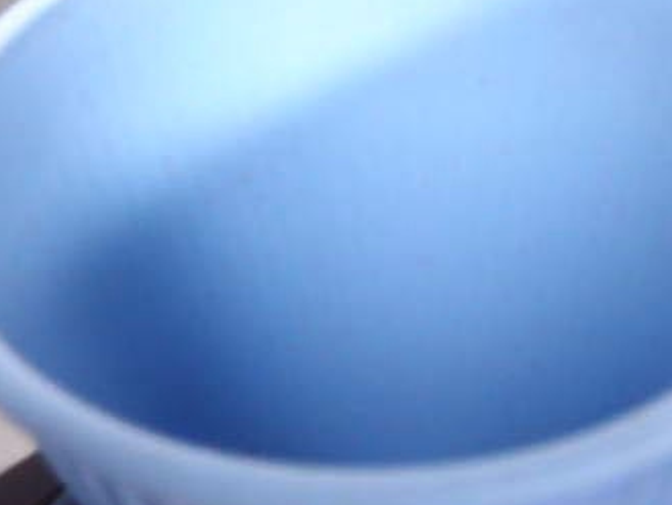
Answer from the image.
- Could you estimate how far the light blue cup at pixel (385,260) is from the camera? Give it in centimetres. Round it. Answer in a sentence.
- The light blue cup at pixel (385,260) sits 13 centimetres from the camera.
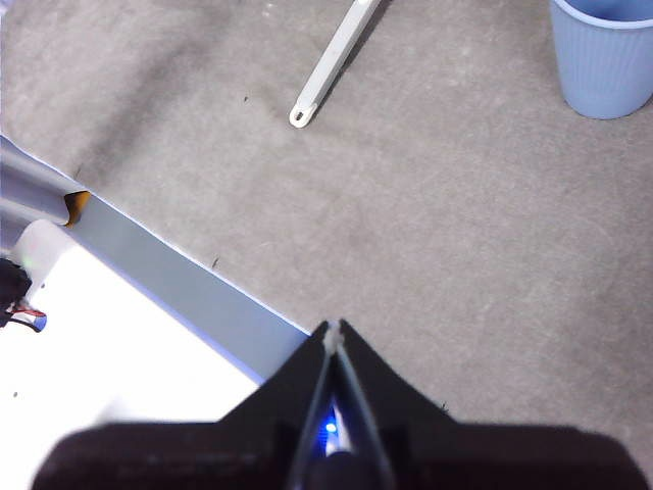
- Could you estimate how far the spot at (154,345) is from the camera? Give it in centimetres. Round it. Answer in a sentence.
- The spot at (154,345) sits 39 centimetres from the camera.
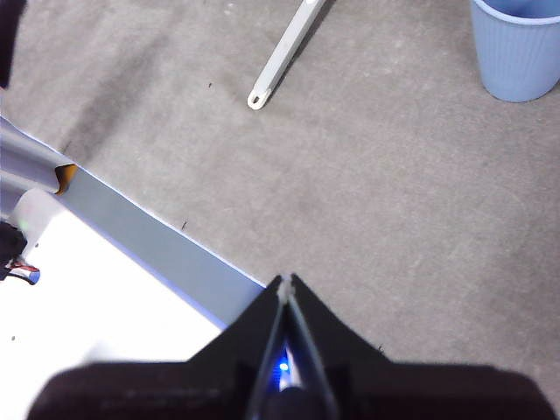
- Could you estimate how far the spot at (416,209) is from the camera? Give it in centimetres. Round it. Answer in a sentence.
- The spot at (416,209) sits 32 centimetres from the camera.
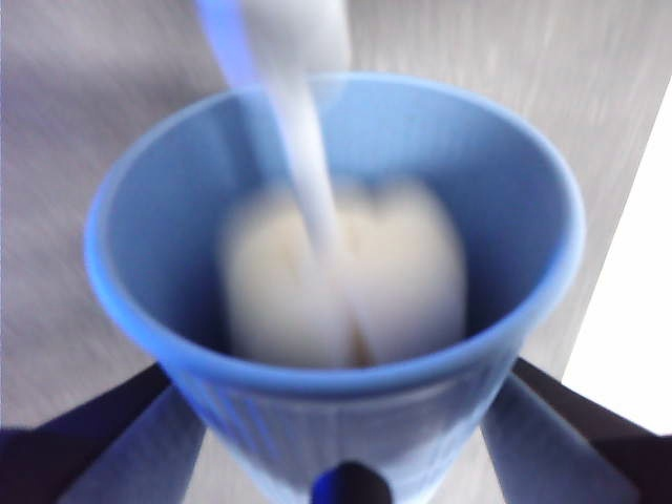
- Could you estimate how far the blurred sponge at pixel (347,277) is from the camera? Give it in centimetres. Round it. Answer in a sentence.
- The blurred sponge at pixel (347,277) sits 11 centimetres from the camera.
